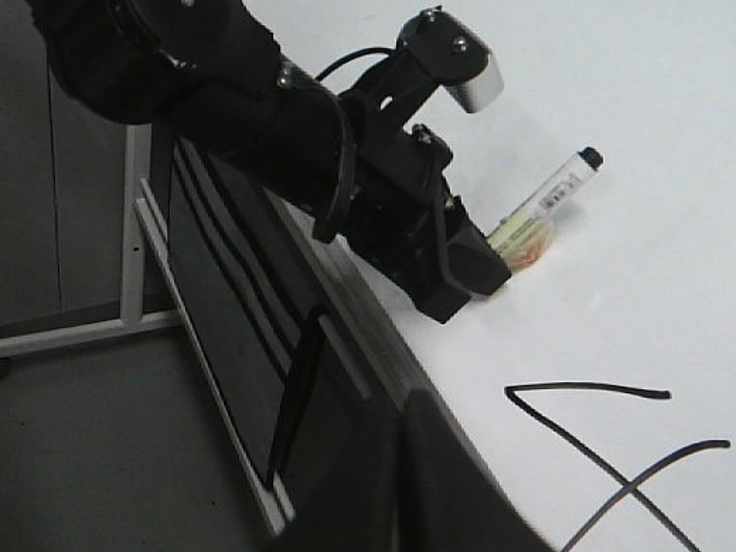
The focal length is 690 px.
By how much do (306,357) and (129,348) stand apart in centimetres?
94.7

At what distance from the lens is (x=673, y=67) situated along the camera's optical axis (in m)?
0.424

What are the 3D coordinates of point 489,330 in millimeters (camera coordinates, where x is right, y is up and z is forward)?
(72, -33, 411)

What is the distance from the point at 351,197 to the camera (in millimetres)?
349

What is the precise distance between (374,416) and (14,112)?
1.048 m

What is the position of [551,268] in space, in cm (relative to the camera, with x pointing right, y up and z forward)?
(11.0, 0.5, 40.9)

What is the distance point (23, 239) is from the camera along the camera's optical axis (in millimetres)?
1169

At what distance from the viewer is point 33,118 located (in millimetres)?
1014

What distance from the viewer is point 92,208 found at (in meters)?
1.181

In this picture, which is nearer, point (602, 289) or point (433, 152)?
point (433, 152)

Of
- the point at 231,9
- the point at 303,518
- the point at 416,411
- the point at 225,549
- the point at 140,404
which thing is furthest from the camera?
the point at 140,404

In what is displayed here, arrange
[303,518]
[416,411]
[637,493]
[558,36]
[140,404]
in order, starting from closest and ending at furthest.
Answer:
[303,518], [416,411], [637,493], [558,36], [140,404]

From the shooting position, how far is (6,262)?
3.910 feet

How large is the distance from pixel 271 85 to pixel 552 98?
0.230 metres

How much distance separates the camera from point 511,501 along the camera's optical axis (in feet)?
1.202

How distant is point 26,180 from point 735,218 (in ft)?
3.346

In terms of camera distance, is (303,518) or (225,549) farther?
(225,549)

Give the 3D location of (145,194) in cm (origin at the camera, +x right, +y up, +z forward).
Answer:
(-36.2, 13.3, 115.3)

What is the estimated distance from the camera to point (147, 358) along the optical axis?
147.1 centimetres

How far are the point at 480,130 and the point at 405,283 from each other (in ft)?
0.522

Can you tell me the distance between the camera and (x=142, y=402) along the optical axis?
1.394m

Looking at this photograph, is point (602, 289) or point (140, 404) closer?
point (602, 289)

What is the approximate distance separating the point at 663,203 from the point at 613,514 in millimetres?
175
